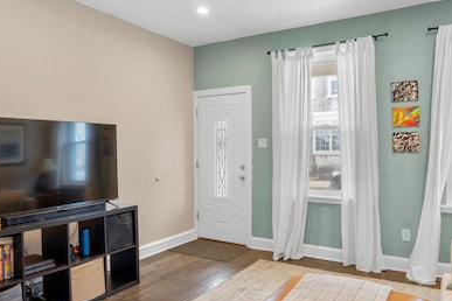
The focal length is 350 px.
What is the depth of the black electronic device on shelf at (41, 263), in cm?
273.9
